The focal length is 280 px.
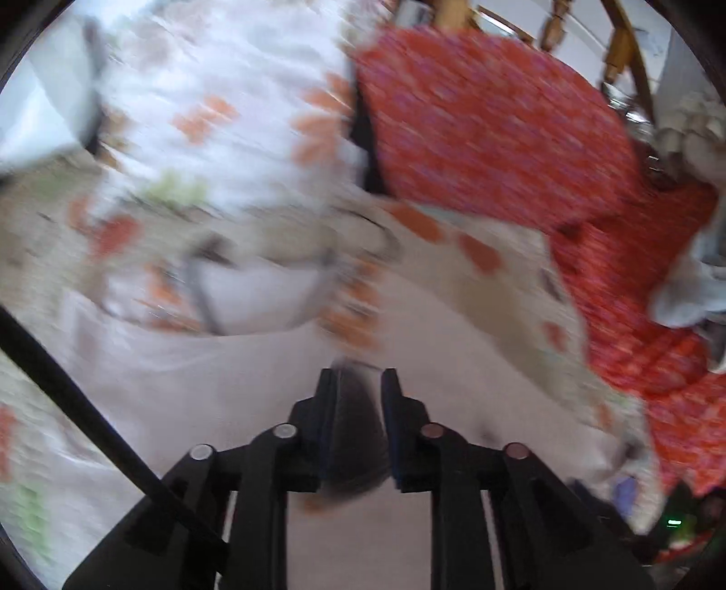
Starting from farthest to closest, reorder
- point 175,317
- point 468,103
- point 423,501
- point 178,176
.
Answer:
point 468,103 → point 178,176 → point 175,317 → point 423,501

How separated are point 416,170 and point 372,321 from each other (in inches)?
12.61

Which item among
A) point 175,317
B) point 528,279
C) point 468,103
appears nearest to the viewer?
point 175,317

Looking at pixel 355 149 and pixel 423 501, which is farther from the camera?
pixel 355 149

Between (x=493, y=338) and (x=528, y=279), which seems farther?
(x=528, y=279)

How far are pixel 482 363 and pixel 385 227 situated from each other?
9.04 inches

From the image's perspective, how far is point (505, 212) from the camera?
520mm

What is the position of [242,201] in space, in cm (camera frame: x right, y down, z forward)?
(-15.5, -13.7, 33.1)

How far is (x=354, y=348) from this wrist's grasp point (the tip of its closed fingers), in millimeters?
128

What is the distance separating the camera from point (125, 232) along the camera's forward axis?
0.261 metres

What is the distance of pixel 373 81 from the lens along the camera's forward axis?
321 mm

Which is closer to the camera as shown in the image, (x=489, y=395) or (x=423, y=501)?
(x=423, y=501)

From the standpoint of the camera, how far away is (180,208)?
0.997 feet

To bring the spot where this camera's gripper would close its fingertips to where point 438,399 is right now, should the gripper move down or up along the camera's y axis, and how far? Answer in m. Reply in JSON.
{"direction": "down", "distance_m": 0.055}

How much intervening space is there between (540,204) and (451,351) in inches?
18.18

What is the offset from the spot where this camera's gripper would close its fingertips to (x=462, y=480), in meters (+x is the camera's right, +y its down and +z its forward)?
(0.025, 0.008, -0.076)

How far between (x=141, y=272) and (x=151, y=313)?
0.062 m

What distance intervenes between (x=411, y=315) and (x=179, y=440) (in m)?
0.255

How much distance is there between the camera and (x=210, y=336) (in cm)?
23.2

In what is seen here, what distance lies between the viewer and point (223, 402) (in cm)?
20.0

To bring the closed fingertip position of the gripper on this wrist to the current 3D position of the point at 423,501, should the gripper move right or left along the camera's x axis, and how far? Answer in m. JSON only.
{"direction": "right", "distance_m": 0.054}

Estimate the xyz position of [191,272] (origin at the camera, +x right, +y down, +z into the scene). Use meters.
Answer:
(-0.184, -0.035, 0.265)

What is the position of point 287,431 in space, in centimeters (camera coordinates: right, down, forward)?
(-2.1, 3.7, 7.4)

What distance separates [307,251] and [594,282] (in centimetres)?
59.3

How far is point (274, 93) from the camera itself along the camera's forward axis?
0.842 feet

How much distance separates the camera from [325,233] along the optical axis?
1.156 ft

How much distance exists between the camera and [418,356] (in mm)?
270
